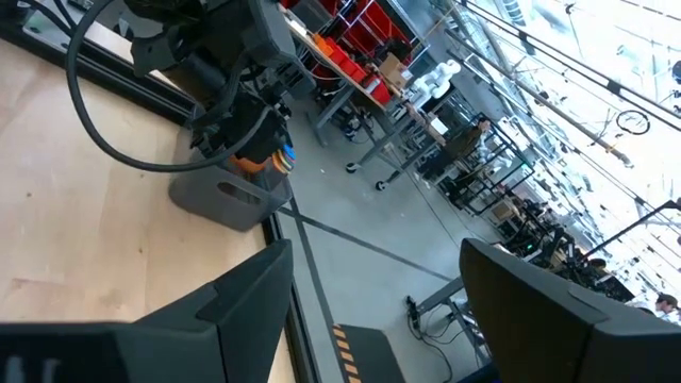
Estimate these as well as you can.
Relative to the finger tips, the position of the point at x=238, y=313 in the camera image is lower.
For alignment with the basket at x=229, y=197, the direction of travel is left.
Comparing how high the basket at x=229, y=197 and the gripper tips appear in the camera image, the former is higher.
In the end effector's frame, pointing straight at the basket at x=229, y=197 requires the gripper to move down.
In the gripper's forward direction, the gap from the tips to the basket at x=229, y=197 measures 293 mm.
